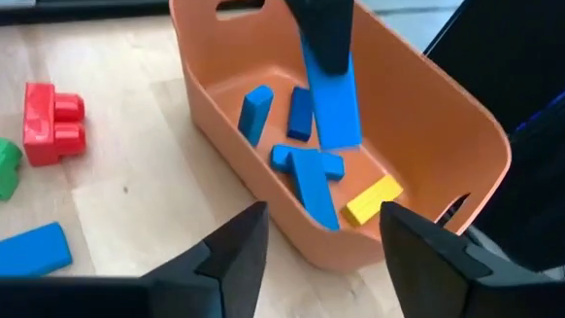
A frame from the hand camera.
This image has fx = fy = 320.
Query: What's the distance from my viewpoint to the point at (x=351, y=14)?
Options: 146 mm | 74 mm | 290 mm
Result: 146 mm
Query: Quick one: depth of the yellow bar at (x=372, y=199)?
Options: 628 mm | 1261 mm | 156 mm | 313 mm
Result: 313 mm
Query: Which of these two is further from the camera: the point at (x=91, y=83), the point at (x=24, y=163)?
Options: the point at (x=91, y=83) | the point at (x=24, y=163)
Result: the point at (x=91, y=83)
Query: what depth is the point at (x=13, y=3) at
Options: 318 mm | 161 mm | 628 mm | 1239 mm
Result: 318 mm
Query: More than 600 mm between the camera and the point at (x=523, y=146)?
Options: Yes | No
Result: Yes
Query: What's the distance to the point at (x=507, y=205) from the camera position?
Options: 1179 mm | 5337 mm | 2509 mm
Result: 1179 mm
